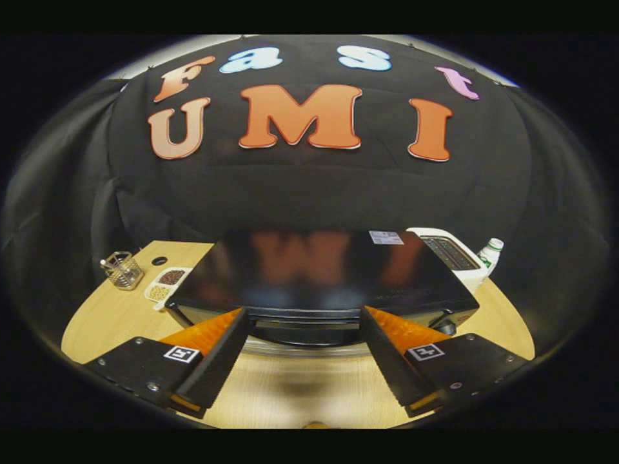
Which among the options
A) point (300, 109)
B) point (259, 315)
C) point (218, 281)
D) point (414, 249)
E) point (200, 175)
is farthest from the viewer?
point (200, 175)

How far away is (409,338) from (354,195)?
67.3cm

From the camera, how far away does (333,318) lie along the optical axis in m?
0.193

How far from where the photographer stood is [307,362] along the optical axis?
0.303 metres

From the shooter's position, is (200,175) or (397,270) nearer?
(397,270)

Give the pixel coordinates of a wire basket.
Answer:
[122,270]

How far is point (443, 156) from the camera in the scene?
607 mm

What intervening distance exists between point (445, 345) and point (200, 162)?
34.75 inches

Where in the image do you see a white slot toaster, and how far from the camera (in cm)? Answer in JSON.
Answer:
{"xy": [454, 254], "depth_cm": 39.1}

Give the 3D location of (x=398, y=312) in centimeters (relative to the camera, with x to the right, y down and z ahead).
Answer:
(9.4, 9.6, 19.2)

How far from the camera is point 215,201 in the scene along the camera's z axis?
0.782 meters

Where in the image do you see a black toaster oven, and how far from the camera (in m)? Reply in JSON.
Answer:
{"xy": [313, 270], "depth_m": 0.265}

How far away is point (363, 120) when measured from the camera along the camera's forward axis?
588mm

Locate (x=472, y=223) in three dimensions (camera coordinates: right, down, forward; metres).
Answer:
(0.710, -0.050, 0.717)

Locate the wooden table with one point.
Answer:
[100,322]

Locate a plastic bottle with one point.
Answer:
(491, 252)

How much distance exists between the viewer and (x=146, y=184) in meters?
0.762

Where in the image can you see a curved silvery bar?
[306,349]

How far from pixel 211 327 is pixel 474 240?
3.438 feet

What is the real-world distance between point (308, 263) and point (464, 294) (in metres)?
0.219

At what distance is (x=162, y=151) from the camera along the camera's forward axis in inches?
26.84

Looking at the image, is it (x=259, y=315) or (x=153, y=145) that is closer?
(x=259, y=315)

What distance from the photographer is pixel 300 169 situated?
695 mm
